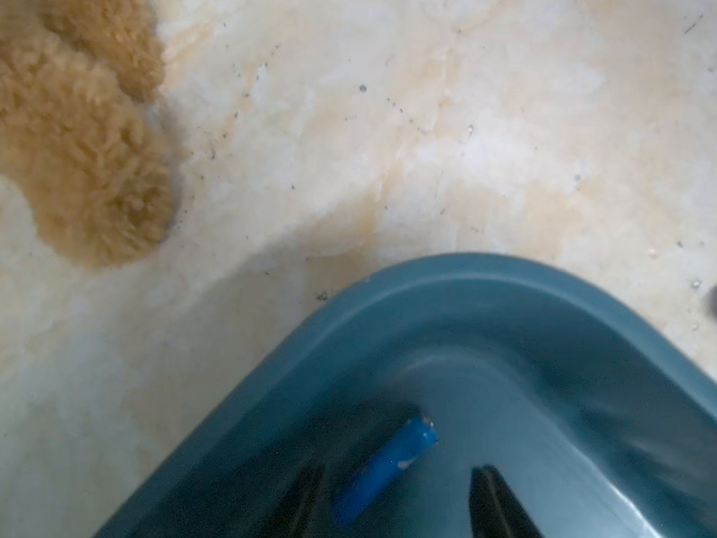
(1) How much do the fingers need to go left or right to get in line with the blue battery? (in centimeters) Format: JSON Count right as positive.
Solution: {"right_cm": -0.8}
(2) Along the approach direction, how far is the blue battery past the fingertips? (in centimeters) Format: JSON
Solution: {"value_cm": 1.8}
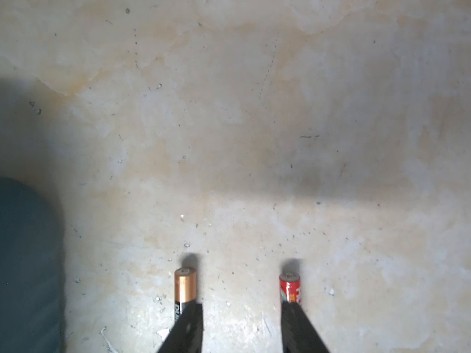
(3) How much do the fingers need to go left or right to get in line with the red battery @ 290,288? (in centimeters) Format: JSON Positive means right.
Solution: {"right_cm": 3.3}
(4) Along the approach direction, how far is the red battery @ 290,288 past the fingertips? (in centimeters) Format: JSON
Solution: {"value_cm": 4.9}
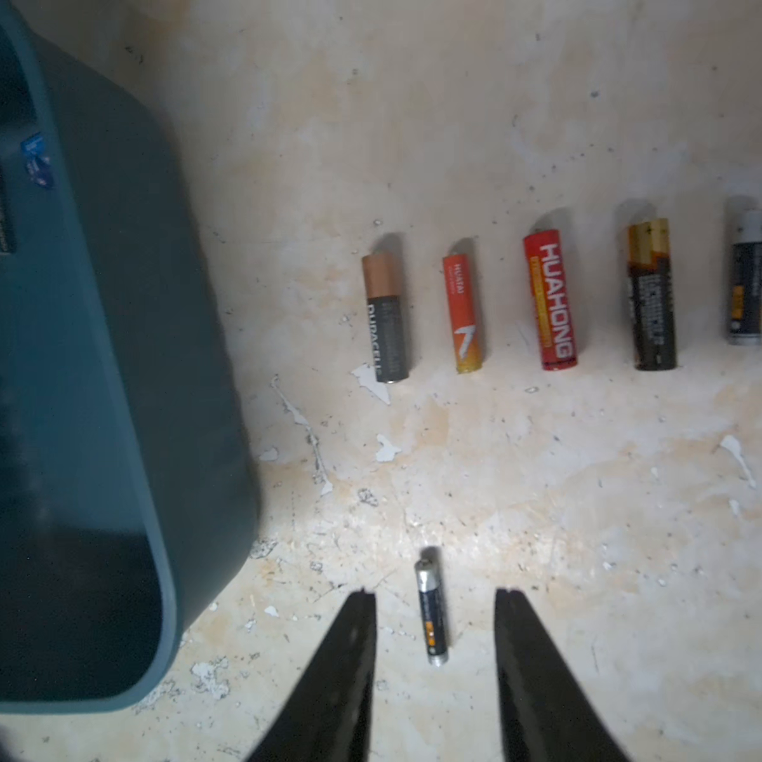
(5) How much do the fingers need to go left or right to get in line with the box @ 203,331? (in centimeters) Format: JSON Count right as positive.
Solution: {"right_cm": -9.7}
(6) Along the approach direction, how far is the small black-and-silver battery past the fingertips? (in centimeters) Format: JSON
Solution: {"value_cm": 6.0}
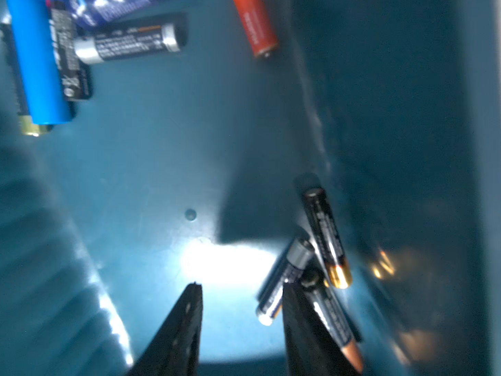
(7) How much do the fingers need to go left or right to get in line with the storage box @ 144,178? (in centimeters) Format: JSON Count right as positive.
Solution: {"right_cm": -4.6}
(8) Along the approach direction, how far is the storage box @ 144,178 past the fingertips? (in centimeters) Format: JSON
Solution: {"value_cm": 3.5}
